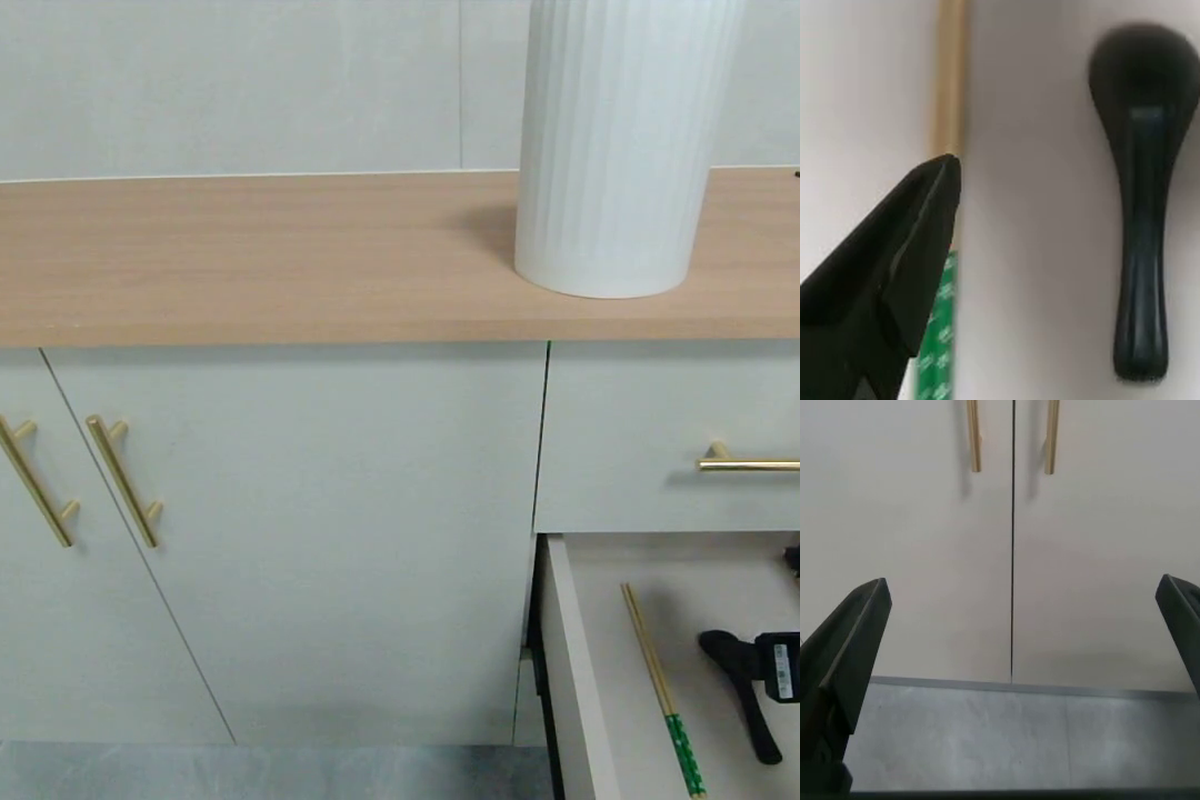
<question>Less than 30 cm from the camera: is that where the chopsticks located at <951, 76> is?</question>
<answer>Yes.</answer>
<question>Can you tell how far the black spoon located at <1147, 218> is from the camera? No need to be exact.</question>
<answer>19 cm.</answer>
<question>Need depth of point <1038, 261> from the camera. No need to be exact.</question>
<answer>21 cm.</answer>
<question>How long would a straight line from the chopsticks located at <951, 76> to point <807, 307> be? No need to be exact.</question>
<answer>15 cm.</answer>
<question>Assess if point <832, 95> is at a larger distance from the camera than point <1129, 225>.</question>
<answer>Yes.</answer>
